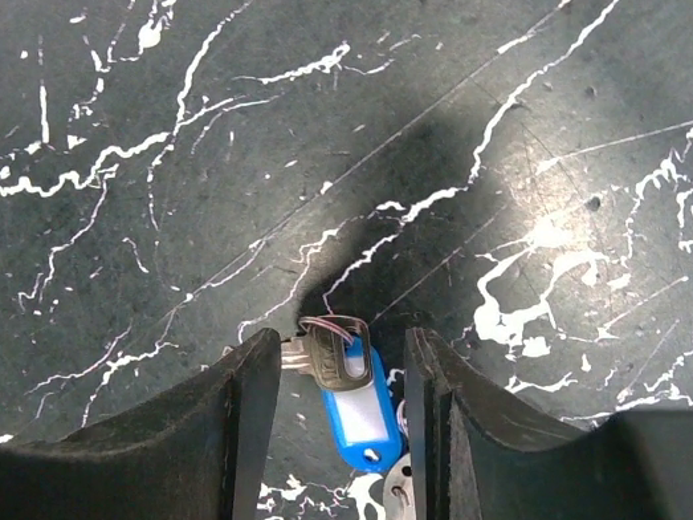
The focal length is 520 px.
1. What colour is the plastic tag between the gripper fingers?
Blue with a white label
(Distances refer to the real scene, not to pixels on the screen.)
2. So how far is the point at column 40, row 381 from the point at column 431, row 248?
6 in
3. Tell me how far it is between the key seen at column 354, row 403 and the point at column 649, row 393.
4 in
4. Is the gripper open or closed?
Open
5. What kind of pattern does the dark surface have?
It has irregular white veins and specks, like marble.
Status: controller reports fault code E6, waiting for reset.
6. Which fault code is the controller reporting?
The controller is reporting fault code E6.
